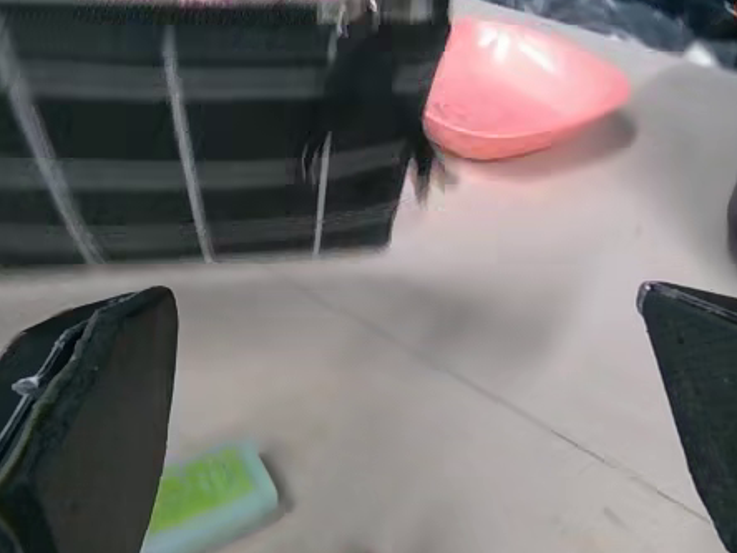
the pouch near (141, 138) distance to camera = 16.9 cm
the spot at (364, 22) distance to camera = 15.4 cm
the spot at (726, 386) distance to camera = 8.3 cm
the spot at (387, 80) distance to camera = 16.6 cm
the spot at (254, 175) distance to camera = 18.5 cm
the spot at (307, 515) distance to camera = 20.6 cm
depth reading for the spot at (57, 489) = 6.1 cm
